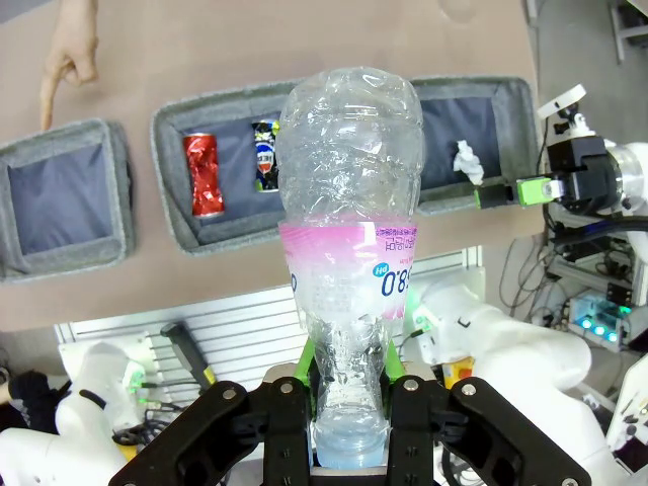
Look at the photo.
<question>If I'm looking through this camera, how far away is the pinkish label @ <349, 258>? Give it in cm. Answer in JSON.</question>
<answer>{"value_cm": 10.8}</answer>
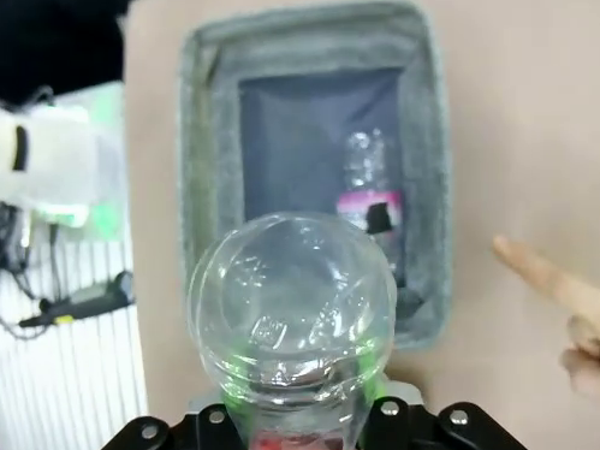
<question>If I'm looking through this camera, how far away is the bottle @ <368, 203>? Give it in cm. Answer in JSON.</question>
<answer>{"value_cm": 35.7}</answer>
